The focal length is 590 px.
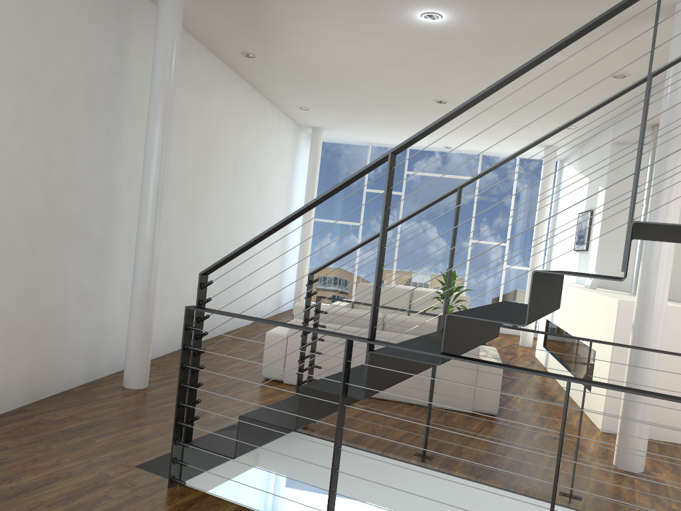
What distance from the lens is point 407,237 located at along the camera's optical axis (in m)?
8.34

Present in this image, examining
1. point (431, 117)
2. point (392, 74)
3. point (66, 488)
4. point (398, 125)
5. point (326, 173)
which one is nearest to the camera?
point (66, 488)

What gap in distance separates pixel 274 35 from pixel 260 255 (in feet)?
9.39

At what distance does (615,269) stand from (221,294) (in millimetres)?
3699

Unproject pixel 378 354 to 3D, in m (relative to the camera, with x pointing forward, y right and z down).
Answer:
(2.05, 0.13, 0.29)

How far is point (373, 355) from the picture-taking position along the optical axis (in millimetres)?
2005

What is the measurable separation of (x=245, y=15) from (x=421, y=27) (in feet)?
3.75

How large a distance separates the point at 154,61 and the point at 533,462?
306 cm

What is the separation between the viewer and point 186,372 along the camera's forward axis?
90.0 inches

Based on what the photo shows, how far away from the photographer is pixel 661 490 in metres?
2.83

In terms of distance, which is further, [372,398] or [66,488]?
[372,398]

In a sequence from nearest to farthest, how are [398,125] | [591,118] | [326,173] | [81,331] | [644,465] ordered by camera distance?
[644,465], [81,331], [591,118], [398,125], [326,173]

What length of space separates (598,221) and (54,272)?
477cm

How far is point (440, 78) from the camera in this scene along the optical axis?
4755mm

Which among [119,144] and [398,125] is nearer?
[119,144]

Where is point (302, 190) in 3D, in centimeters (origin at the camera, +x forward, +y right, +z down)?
(803, -52, -109)

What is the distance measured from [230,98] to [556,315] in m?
3.60

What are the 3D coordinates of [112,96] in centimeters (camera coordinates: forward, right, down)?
(347, -134, -103)

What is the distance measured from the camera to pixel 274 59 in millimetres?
4732

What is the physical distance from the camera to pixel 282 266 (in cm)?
753

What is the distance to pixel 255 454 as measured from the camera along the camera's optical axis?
3.25 metres

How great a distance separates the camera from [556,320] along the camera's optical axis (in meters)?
5.54
